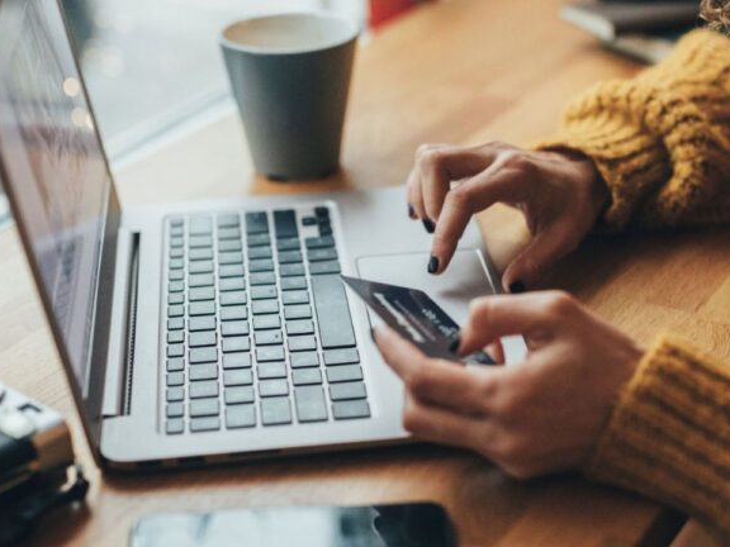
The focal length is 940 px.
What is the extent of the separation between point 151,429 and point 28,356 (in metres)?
0.16

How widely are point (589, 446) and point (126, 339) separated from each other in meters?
0.33

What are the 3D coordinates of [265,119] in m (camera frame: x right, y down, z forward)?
(-0.09, -0.14, 0.88)

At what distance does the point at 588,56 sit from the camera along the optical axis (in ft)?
3.84

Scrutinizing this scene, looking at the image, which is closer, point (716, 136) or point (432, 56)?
point (716, 136)

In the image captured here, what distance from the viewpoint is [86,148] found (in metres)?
0.76

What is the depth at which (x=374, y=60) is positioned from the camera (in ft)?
3.87

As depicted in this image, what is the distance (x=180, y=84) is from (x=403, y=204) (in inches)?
39.7

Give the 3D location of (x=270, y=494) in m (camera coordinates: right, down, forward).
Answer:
(-0.06, 0.13, 0.56)

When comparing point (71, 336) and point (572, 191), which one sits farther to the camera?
point (572, 191)

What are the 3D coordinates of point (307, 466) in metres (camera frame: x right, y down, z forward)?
(-0.04, 0.12, 0.58)

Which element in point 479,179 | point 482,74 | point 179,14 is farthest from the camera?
point 179,14

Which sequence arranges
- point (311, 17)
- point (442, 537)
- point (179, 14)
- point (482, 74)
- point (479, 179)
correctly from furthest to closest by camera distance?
point (179, 14) → point (482, 74) → point (311, 17) → point (479, 179) → point (442, 537)

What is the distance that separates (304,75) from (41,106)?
0.91 ft

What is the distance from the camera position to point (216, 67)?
1631mm

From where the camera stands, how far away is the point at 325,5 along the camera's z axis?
1.49m

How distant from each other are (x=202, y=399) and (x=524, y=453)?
0.21 metres

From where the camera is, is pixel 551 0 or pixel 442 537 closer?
pixel 442 537

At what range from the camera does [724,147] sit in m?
0.82

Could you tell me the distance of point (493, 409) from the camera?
547 millimetres

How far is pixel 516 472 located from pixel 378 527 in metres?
0.09

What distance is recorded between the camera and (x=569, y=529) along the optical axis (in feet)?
1.76

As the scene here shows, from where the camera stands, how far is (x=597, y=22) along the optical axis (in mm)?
1160
